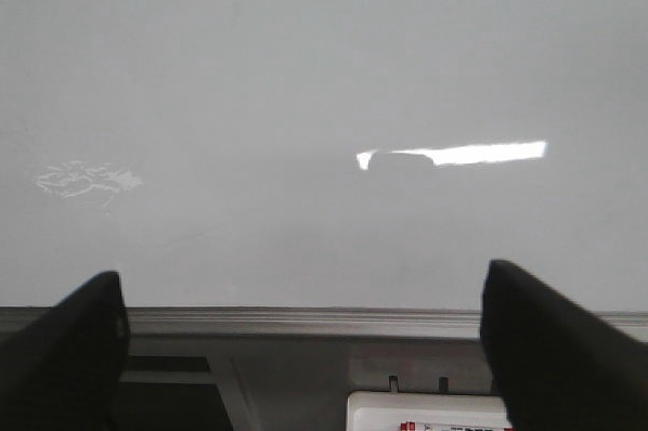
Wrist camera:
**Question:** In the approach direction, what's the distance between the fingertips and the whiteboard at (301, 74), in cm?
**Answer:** About 24.5 cm

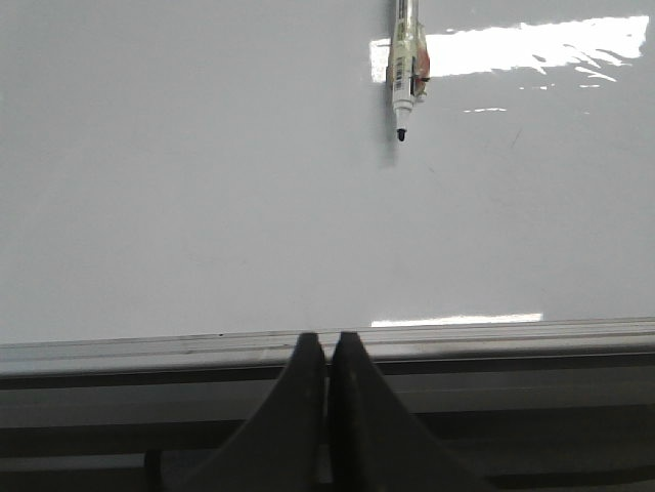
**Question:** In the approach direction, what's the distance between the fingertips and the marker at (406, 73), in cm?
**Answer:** About 25.3 cm

